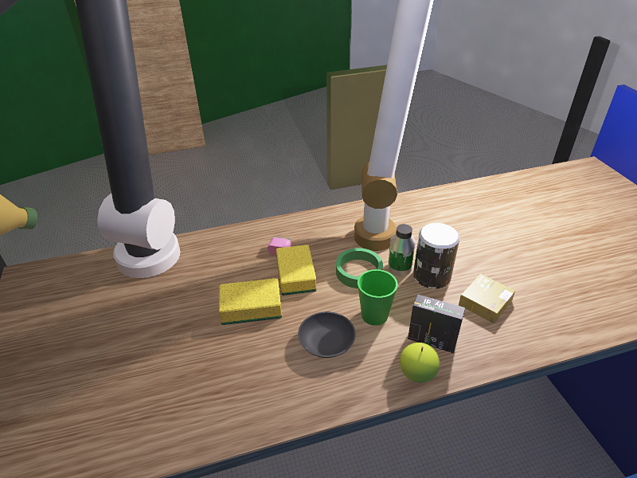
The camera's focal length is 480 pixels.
Question: So how far away from us is the spot at (21, 233) in this picture?
Answer: around 239.1 centimetres

Question: When you look at this photo, can you tell me which of the two, the plug at pixel (278, 244) or the bowl at pixel (326, 334), is positioned farther away from the camera that took it?
Answer: the plug

Question: the camera and the box at pixel (435, 323) more than 100 centimetres apart? Reply YES or NO.
Answer: NO

Question: What is the distance between the camera and the cup at pixel (376, 287)?
Answer: around 87.8 centimetres

Question: I want to know how far the spot at (326, 329) is from the camera.
Answer: around 85.8 centimetres

Question: What distance is the spot at (248, 268) from the camera at?
Answer: around 98.9 centimetres

Question: From the camera's point of view, is the spot at (263, 157) more than 200 centimetres away? Reply YES or NO.
Answer: YES

Question: How far away does the spot at (442, 404) sit from the point where this was shot?
Answer: around 77.0 centimetres

